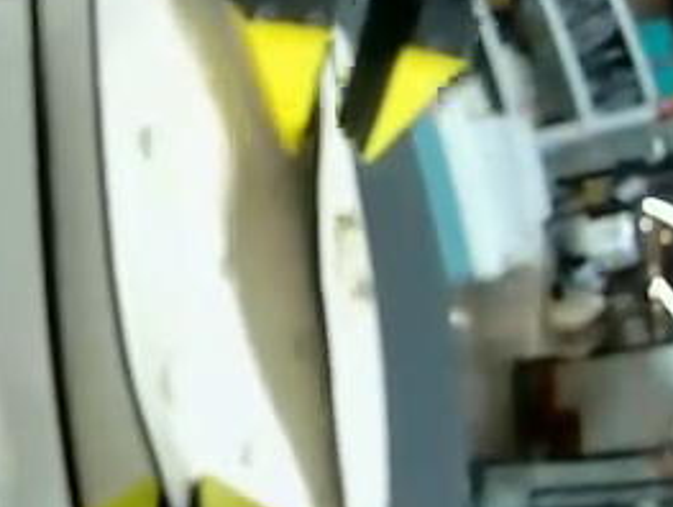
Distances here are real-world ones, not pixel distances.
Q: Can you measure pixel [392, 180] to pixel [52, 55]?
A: Approx. 0.299 metres.
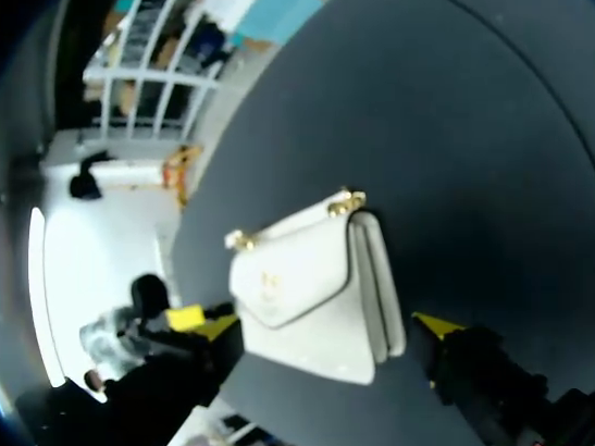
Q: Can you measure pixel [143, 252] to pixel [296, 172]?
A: Approx. 2.816 metres.
